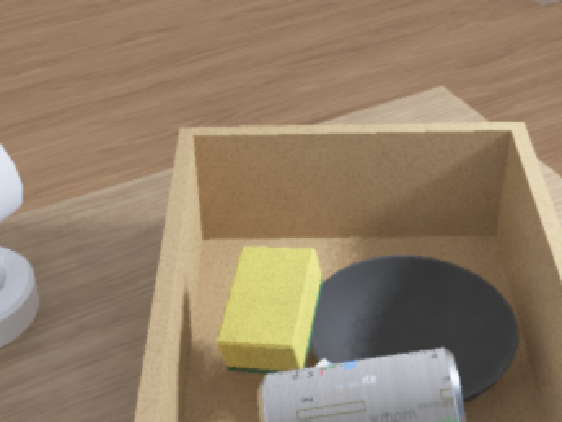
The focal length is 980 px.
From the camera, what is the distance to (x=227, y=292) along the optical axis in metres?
0.868

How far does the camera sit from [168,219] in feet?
2.504

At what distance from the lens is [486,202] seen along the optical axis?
0.901 m

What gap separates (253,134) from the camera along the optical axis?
0.856 metres

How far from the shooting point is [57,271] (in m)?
0.899

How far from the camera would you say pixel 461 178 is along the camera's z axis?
0.884 metres

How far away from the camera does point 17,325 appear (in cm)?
82.1

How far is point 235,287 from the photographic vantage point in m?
0.746

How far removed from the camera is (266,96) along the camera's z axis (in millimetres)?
2684
